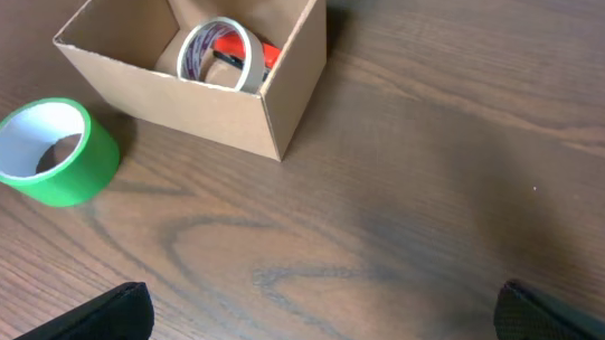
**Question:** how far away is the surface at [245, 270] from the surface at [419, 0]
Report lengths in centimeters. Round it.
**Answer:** ~38 cm

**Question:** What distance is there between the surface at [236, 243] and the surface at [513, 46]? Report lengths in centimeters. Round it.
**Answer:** ~37 cm

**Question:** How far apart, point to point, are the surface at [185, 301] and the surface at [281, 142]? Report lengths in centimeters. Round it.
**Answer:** ~16 cm

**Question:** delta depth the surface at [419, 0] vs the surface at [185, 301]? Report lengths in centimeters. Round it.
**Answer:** ~15 cm

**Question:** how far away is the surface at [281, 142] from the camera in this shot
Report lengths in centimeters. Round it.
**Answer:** ~34 cm

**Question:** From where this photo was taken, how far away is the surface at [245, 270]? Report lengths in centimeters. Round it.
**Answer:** ~31 cm

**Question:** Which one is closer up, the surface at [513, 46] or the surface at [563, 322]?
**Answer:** The surface at [563, 322]

